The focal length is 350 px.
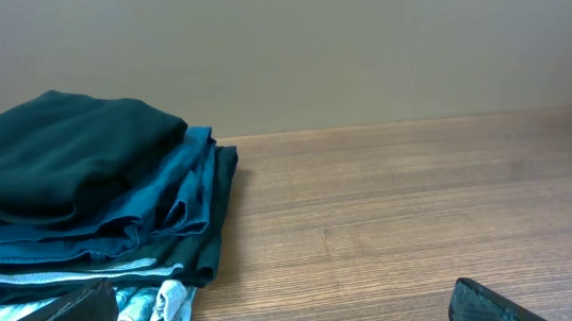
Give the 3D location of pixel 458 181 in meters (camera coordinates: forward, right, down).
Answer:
(0.449, 0.225, 0.027)

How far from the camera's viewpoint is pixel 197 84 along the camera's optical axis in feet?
1.827

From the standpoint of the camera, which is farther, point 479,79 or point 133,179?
point 479,79

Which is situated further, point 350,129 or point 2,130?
point 350,129

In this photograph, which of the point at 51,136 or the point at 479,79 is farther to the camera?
the point at 479,79

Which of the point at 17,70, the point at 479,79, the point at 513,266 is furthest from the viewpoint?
the point at 479,79

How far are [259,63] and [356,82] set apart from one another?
0.166 m

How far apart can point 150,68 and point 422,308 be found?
487 mm

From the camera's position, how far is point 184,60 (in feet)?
1.757

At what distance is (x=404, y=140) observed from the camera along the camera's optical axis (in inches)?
22.00

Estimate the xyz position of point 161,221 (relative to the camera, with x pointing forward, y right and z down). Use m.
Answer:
(0.304, -0.110, 0.054)

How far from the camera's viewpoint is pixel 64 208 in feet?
0.875

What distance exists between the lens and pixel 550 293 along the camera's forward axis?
11.31 inches

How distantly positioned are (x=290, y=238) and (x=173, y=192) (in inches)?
5.15

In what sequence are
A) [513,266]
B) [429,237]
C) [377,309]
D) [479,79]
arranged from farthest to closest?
[479,79], [429,237], [513,266], [377,309]

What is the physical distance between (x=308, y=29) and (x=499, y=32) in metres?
0.321

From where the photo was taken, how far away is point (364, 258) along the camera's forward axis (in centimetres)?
33.6

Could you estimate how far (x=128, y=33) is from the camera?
507mm

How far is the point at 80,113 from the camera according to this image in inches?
14.72

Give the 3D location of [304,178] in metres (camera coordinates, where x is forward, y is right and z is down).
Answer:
(0.475, 0.025, 0.024)

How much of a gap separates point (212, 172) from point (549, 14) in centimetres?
60.1

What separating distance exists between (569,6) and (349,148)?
0.431 m

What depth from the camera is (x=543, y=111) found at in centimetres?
64.1
